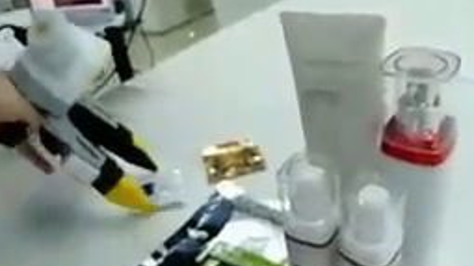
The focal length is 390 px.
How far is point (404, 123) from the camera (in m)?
0.192
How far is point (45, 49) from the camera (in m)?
0.281
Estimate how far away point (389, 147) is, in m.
0.196
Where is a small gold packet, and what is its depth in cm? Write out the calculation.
Location: (229, 160)
Opposite edges: (204, 166), (260, 152)
Apparent span = √((260 - 204)² + (166 - 152)²) = 58 px
Real span ≈ 6.4 cm
Depth = focal length × real span / apparent span = 390 × 6.4 / 58 = 43.0 cm
